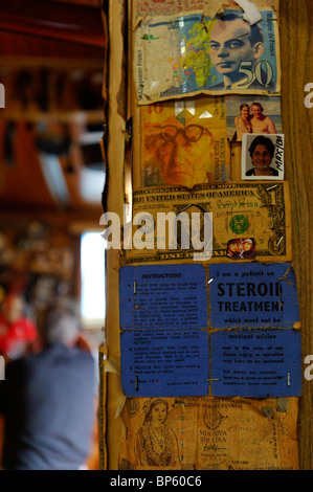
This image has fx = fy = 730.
The us one dollar bill at pixel 231,223 — depth?
Answer:
27.1 inches
Between the us one dollar bill at pixel 231,223 and the photograph of couple at pixel 252,116, how far is it?
Answer:
4.2 inches
I'm checking: the photograph of couple at pixel 252,116 further than 66 inches from the camera? Reply YES or NO.
Answer:
NO
Guess how far the small photo of face at pixel 263,157 is from the lens.
Answer:
27.2 inches
how far is it the small photo of face at pixel 263,157 to the spot at 196,335
Answer:
7.1 inches
Work out how far the spot at 293,396 is from the camera's viewpoint.
Answer:
26.5 inches
How far is the spot at 196,335 from me, looking through this camera?
Answer:
26.9 inches
the depth at the spot at 134,105?
Answer:
28.3 inches
